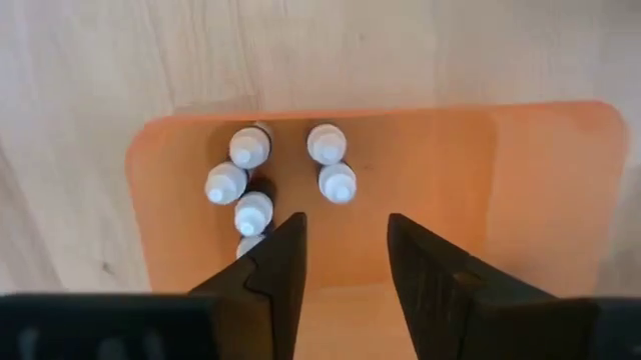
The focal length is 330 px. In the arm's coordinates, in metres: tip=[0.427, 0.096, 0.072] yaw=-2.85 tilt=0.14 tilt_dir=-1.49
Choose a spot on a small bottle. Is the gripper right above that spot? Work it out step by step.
Small bottle: pixel (326, 138)
Where the gripper would land: (340, 200)
Gap right in the picture: about -0.007 m
Gap up in the picture: about 0.028 m
Picture right, in the arm's axes = (cos(yaw), sin(yaw)) = (cos(-2.85), sin(-2.85)) = (-0.958, -0.287)
Picture up, in the arm's axes = (-sin(yaw), cos(yaw)) = (0.287, -0.958)
Move = gap right * picture right + gap up * picture up = -0.007 * (-0.958, -0.287) + 0.028 * (0.287, -0.958) = (0.015, -0.025) m
New position = tip + move = (0.427, 0.096) + (0.015, -0.025) = (0.442, 0.071) m
Length of the move = sqrt(0.015^2 + (-0.025)^2) = 0.029 m
Lined up (within 0.02 m)? 0.029 >= 0.02, so no
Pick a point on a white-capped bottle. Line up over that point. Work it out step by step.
White-capped bottle: pixel (250, 144)
Where the gripper would land: (340, 200)
Gap right in the picture: about -0.040 m
Gap up in the picture: about 0.027 m
Picture right, in the arm's axes = (cos(yaw), sin(yaw)) = (cos(-2.85), sin(-2.85)) = (-0.958, -0.287)
Picture up, in the arm's axes = (-sin(yaw), cos(yaw)) = (0.287, -0.958)
Move = gap right * picture right + gap up * picture up = -0.040 * (-0.958, -0.287) + 0.027 * (0.287, -0.958) = (0.046, -0.014) m
New position = tip + move = (0.427, 0.096) + (0.046, -0.014) = (0.473, 0.082) m
Length of the move = sqrt(0.046^2 + (-0.014)^2) = 0.048 m
Lined up already (within 0.02 m)? 0.048 >= 0.02, so no
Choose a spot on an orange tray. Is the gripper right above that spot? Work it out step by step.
Orange tray: pixel (499, 174)
Where the gripper would land: (340, 200)
Gap right in the picture: about 0.098 m
Gap up in the picture: about 0.003 m
Picture right, in the arm's axes = (cos(yaw), sin(yaw)) = (cos(-2.85), sin(-2.85)) = (-0.958, -0.287)
Picture up, in the arm's axes = (-sin(yaw), cos(yaw)) = (0.287, -0.958)
Move = gap right * picture right + gap up * picture up = 0.098 * (-0.958, -0.287) + 0.003 * (0.287, -0.958) = (-0.093, -0.031) m
New position = tip + move = (0.427, 0.096) + (-0.093, -0.031) = (0.334, 0.065) m
Length of the move = sqrt((-0.093)^2 + (-0.031)^2) = 0.098 m
Lined up (within 0.02 m)? 0.098 >= 0.02, so no
